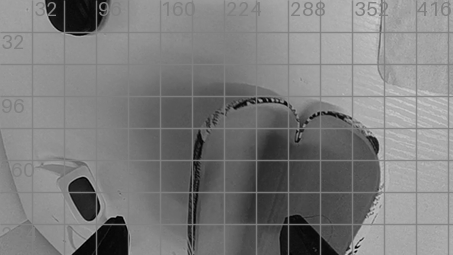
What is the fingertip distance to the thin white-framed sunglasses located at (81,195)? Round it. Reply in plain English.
Straight-line range from the fingertips to the thin white-framed sunglasses located at (81,195): 0.21 metres.
